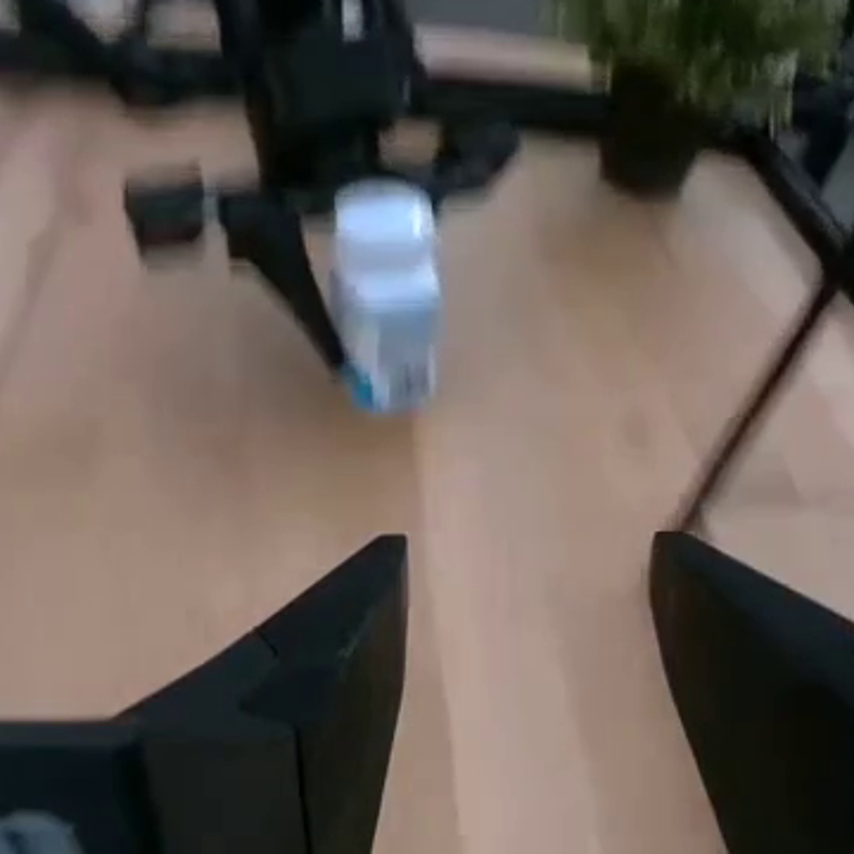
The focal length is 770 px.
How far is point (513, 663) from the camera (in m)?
0.291
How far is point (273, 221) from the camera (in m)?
0.330
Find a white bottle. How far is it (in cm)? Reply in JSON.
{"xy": [385, 283], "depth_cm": 30.5}
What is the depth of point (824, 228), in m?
0.540
